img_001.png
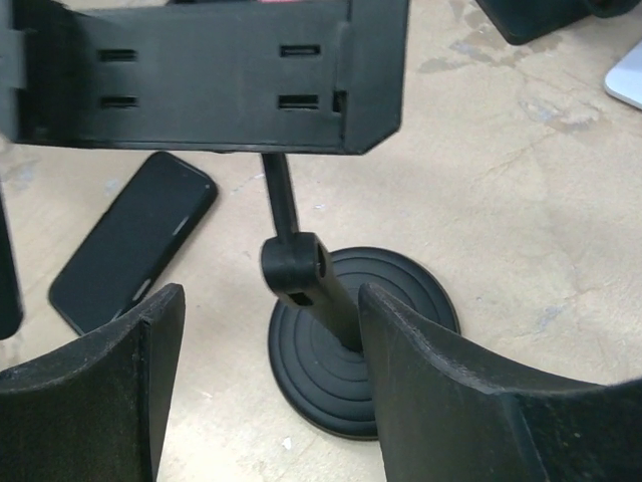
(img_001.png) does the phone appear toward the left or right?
left
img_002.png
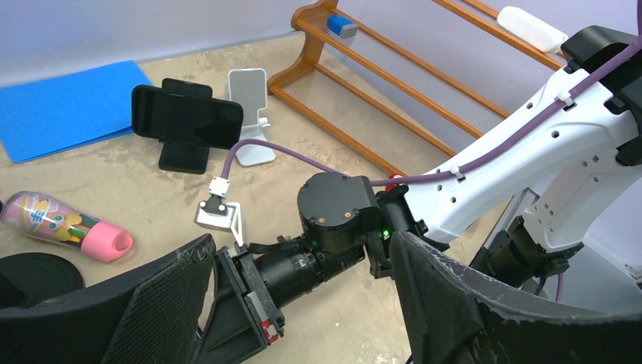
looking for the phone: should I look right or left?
left
